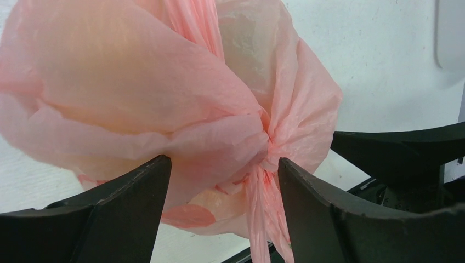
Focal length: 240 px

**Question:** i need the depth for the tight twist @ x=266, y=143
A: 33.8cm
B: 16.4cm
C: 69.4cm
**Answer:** B

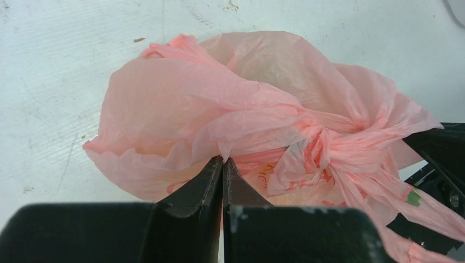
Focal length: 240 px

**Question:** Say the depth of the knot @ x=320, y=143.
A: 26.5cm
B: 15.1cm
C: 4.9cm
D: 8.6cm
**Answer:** B

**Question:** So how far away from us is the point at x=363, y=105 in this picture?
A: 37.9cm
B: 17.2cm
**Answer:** B

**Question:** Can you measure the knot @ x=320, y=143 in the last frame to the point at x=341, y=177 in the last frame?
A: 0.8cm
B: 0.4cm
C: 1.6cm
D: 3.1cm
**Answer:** D

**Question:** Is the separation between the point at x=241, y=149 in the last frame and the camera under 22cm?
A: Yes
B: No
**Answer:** A

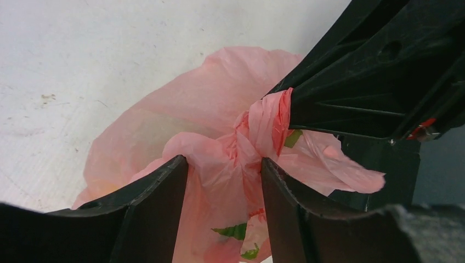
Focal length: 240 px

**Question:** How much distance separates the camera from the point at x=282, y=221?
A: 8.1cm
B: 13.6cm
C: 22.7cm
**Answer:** A

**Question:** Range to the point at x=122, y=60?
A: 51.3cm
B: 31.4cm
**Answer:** B

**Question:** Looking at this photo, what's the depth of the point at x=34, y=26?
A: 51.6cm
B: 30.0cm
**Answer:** B

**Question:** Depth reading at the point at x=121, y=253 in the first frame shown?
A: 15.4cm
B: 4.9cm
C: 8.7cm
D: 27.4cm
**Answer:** C

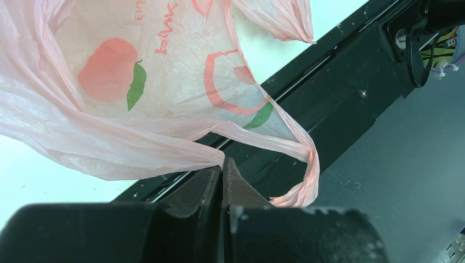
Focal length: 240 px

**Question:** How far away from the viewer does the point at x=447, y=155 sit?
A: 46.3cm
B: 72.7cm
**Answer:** A

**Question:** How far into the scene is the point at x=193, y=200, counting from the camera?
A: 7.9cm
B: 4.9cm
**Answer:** A

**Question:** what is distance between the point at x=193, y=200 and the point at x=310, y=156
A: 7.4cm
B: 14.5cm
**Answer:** B

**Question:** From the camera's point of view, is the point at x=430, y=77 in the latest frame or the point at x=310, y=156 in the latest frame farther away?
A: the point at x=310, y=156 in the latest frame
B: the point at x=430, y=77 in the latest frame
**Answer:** B

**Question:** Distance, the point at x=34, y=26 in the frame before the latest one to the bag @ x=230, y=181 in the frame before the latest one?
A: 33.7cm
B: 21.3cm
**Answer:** A

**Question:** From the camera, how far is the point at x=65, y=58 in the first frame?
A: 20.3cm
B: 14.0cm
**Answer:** B

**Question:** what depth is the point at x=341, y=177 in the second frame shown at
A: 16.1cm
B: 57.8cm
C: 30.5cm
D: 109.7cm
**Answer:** A

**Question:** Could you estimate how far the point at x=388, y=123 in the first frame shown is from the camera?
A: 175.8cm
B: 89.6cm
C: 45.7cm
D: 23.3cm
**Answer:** C

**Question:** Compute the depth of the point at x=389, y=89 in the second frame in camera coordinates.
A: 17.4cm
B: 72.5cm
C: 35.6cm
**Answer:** A

